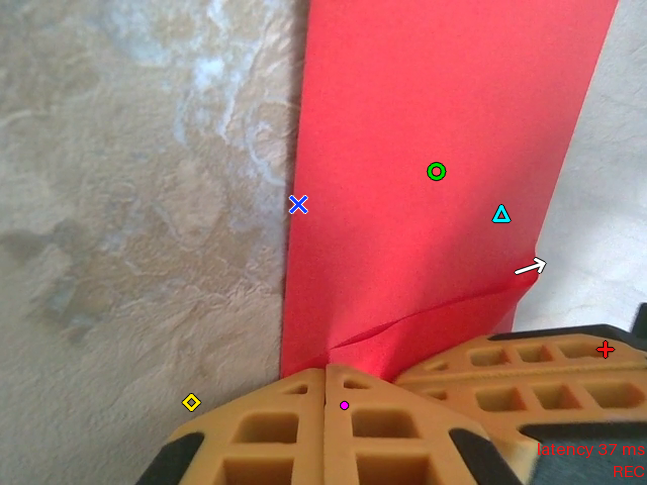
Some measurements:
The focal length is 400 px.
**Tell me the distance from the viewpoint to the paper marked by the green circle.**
8.8 cm.

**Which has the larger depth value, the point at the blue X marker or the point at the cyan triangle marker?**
The point at the cyan triangle marker.

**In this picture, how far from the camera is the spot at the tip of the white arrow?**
14.3 cm.

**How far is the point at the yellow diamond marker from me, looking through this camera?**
7.4 cm.

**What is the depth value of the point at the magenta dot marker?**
7.2 cm.

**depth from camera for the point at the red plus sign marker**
10.3 cm.

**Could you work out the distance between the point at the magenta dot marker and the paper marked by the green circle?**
5.3 cm.

